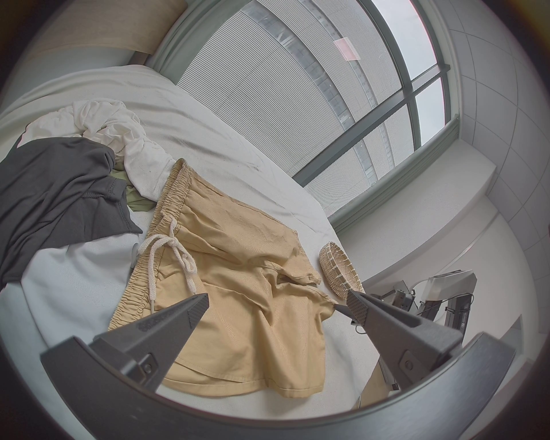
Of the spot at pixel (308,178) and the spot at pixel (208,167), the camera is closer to the spot at pixel (208,167).
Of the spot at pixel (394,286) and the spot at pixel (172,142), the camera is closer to the spot at pixel (172,142).
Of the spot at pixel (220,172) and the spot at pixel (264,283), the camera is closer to the spot at pixel (264,283).
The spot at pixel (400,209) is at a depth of 1.62 metres.
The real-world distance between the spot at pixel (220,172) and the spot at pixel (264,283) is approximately 0.35 metres.
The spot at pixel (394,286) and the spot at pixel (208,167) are 2.69 metres apart.
